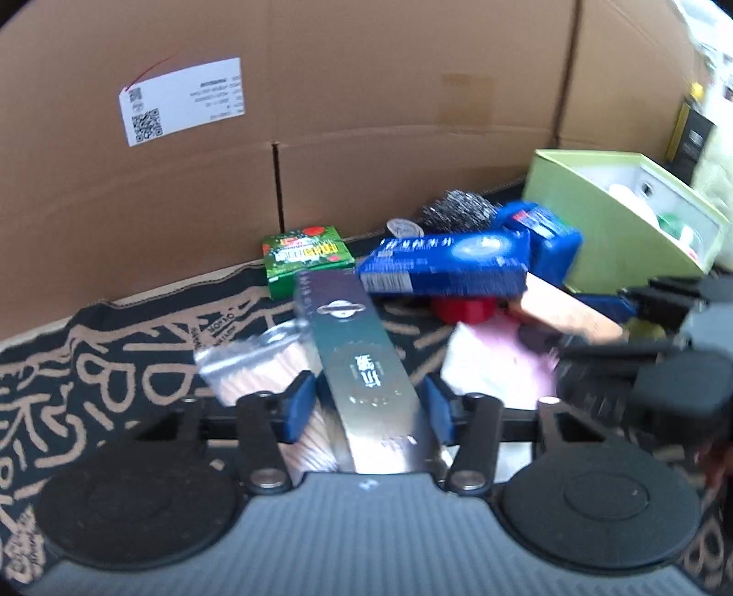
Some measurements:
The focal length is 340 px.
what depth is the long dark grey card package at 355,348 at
0.14 m
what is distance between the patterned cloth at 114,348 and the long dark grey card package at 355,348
0.16 m
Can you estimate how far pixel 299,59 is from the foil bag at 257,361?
0.18 m
